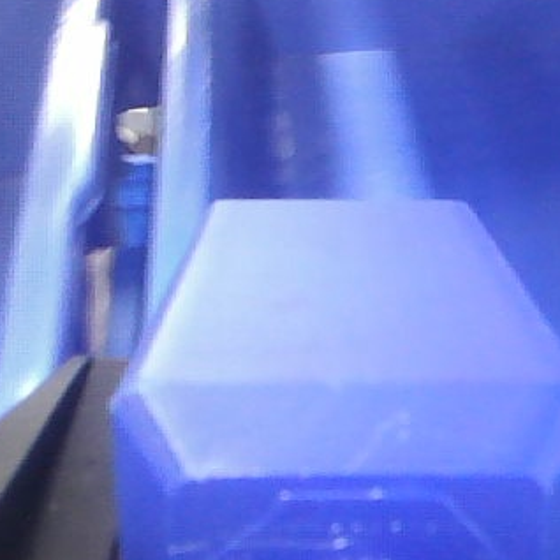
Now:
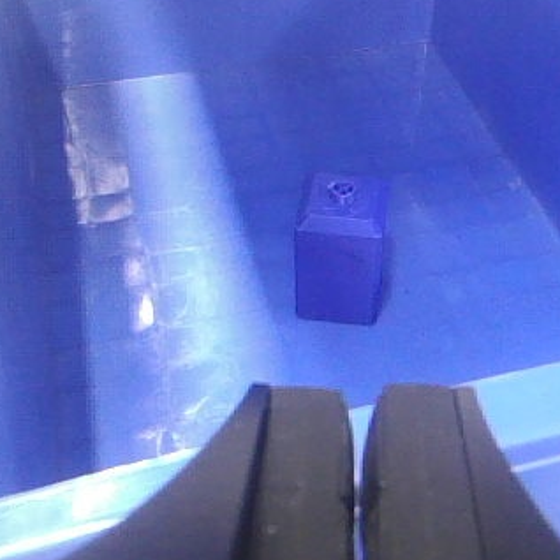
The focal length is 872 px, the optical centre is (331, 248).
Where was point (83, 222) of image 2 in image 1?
[289, 182]
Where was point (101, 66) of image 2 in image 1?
[309, 39]
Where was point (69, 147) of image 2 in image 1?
[276, 113]
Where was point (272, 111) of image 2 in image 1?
[466, 91]
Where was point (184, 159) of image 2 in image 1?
[381, 129]
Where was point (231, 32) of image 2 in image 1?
[433, 13]
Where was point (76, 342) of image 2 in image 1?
hidden
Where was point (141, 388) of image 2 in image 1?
hidden
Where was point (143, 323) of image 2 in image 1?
hidden
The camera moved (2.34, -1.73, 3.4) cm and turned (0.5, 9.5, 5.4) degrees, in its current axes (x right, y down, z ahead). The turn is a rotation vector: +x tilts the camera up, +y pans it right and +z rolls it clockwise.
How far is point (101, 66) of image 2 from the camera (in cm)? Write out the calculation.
Same point in image 1: (309, 39)
Lens distortion: small
Without the rotation = (309, 39) rotated by (-0.5, -9.5, -5.4) degrees = (143, 53)
Parallax in x = 143 - 101 = 42 px
Pixels from centre = 143 - 331 = -188 px
Depth = (focal length × move right - pixels from centre × move ahead) / parallax = (872 × 2.34 - (-188) × 3.4) / 42 = (2040.48 - (-639.2)) / 42 = 2679.68 / 42 = 63.8 cm
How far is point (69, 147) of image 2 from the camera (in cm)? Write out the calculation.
Same point in image 1: (276, 113)
Lens distortion: small
Without the rotation = (276, 113) rotated by (-0.5, -9.5, -5.4) degrees = (116, 130)
Parallax in x = 116 - 69 = 47 px
Pixels from centre = 116 - 331 = -215 px
Depth = (focal length × move right - pixels from centre × move ahead) / parallax = (872 × 2.34 - (-215) × 3.4) / 47 = (2040.48 - (-731)) / 47 = 2771.48 / 47 = 59.0 cm
